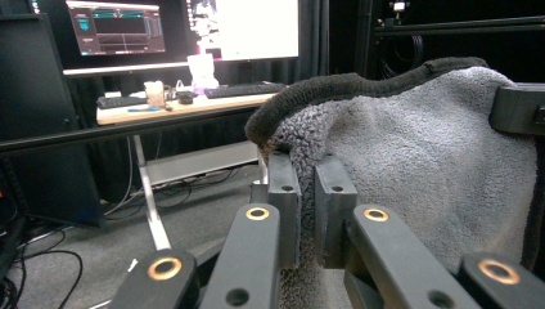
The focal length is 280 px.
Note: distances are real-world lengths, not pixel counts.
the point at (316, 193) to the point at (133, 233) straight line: 1.72 metres
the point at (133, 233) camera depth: 1.55 metres
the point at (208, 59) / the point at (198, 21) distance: 0.21 metres
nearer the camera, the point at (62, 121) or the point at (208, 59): the point at (62, 121)
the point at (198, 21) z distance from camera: 1.45 metres
